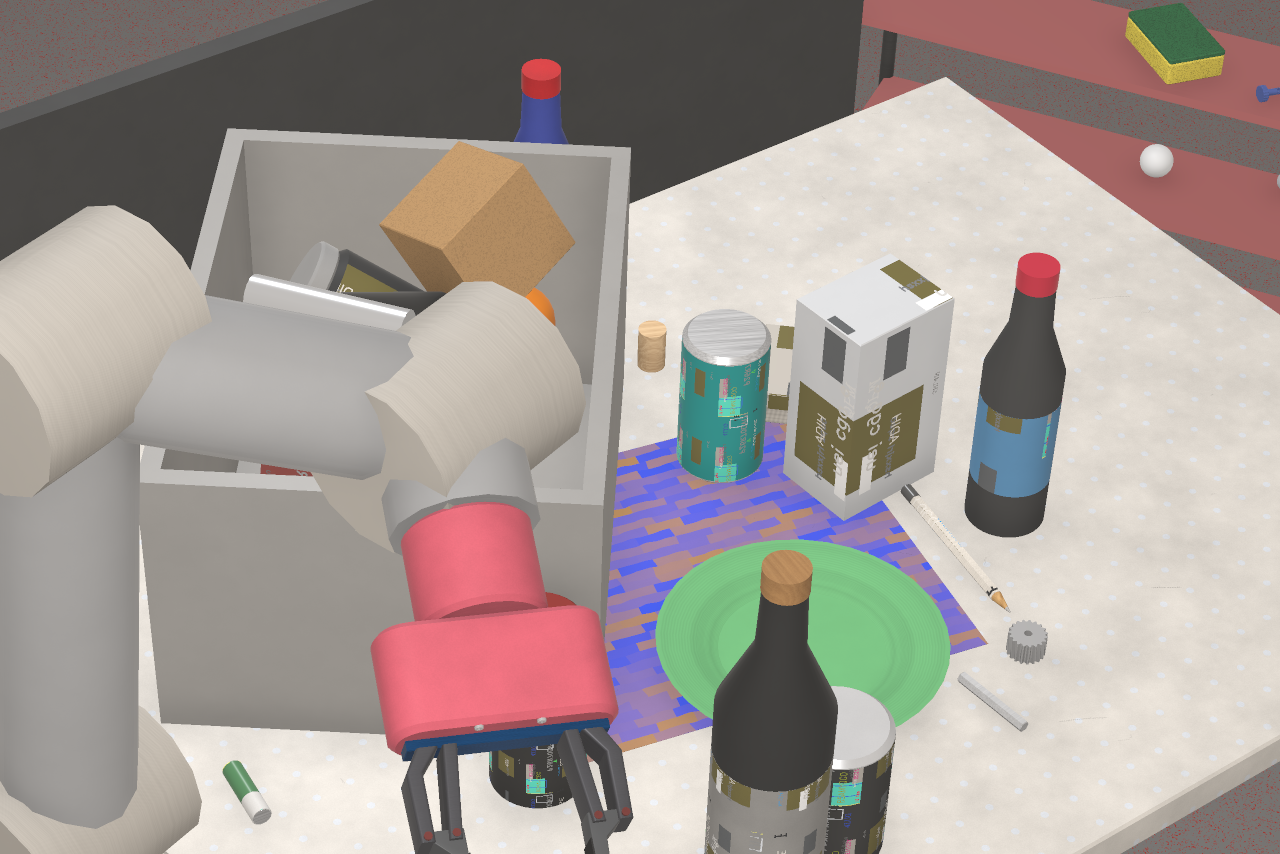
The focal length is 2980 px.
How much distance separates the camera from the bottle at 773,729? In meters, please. Maybe 1.8 m.
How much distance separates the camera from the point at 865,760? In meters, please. Maybe 1.9 m.
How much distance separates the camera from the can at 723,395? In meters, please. Maybe 2.2 m.
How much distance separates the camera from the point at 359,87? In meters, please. Maybe 2.5 m.
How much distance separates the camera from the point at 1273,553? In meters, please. Maybe 2.2 m.
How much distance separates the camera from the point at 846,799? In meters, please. Maybe 1.9 m.
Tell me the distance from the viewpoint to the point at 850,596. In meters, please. I'd say 2.2 m.
